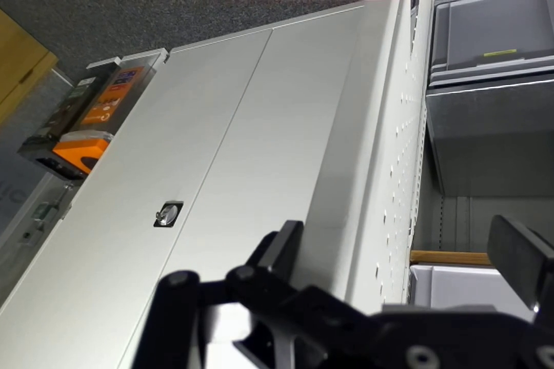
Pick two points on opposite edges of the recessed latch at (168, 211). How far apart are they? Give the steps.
Real size ≈ 9.0 cm
Opposite edges: (161, 227), (173, 201)
Apparent size = √((173 − 161)² + (227 − 201)²) = 29 px
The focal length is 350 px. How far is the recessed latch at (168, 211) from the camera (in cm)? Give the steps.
Depth = focal length × real size ÷ apparent size = 350 × 9.0 ÷ 29 = 108.6 cm
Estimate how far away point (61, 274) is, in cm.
118.8
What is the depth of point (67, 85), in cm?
230.0
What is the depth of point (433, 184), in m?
1.425
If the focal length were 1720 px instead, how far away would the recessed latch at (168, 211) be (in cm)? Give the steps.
Depth = focal length × real size ÷ apparent size = 1720 × 9.0 ÷ 29 = 533.8 cm
